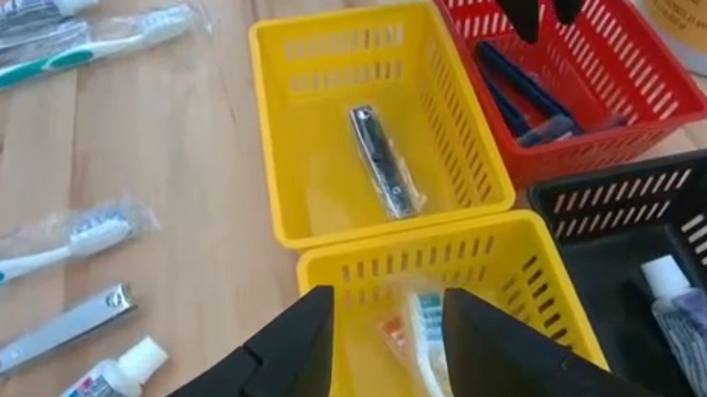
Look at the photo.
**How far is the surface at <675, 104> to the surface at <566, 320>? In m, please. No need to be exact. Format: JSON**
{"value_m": 0.15}

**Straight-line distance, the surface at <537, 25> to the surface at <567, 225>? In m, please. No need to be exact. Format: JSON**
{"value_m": 0.11}

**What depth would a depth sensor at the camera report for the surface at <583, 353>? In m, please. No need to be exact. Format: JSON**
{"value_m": 0.20}

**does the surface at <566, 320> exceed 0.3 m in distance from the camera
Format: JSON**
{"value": false}

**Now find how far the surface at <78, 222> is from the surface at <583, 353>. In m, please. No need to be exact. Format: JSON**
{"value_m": 0.27}

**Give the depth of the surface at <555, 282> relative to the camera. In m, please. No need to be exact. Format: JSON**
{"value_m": 0.21}

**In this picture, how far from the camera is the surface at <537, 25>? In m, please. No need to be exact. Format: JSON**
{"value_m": 0.28}

